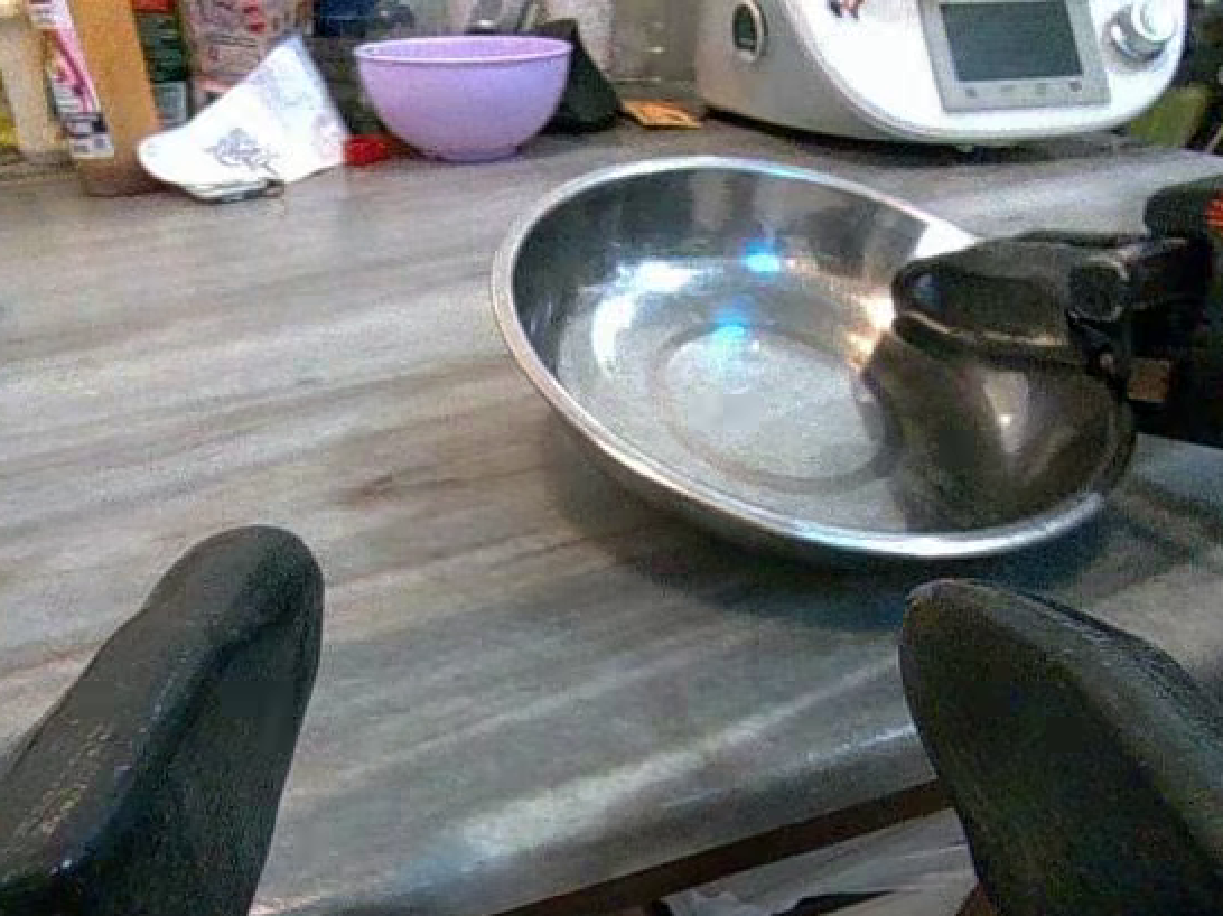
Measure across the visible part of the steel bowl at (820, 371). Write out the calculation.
Physical size ≈ 15.0 cm
Endpoints: (509, 233), (1103, 497)
Size in pixels = sqrt((1103 - 509)^2 + (497 - 233)^2) = 650 px
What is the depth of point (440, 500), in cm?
23.3
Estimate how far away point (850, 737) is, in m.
0.165
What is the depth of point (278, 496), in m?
0.235
